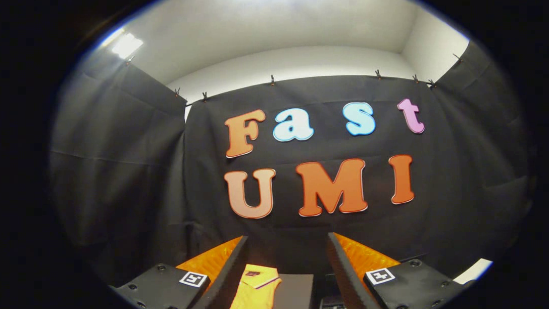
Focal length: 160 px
<question>Give the depth of point (367, 60) relative to the camera. Roughly is fine.</question>
<answer>1402 mm</answer>
<question>Need the closer of point (254, 106) and point (233, 205) to the camera.</question>
<answer>Point (233, 205)</answer>
<question>In terms of distance to the camera, which is greater: point (258, 113) or point (170, 195)?</question>
<answer>Point (258, 113)</answer>
<question>Could you estimate how far point (297, 68) is from the camera? Roughly is fine.</question>
<answer>1532 mm</answer>
<question>Under 1400 mm from the camera, point (196, 107)? Yes or no?</question>
<answer>Yes</answer>
